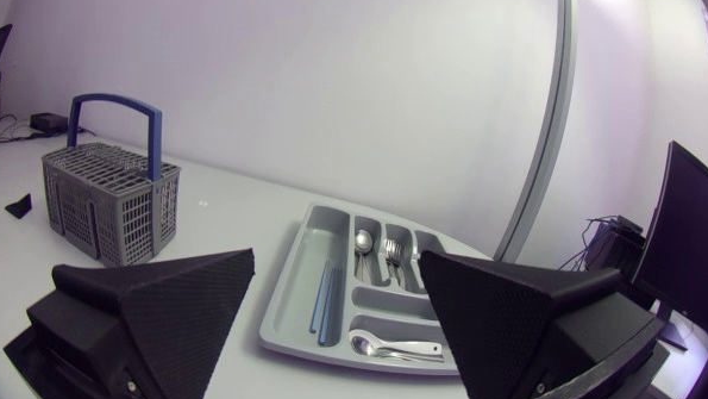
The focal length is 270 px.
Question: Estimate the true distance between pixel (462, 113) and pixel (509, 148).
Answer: Straight line: 228 mm.

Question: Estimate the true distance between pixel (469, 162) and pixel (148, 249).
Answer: Straight line: 873 mm.

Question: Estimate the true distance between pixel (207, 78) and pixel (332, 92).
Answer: Straight line: 394 mm.

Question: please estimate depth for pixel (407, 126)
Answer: Looks like 778 mm.

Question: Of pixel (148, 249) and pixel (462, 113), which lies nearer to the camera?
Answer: That would be pixel (148, 249).

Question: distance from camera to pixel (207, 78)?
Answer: The depth is 679 mm.

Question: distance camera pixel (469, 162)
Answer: I'd say 828 mm.

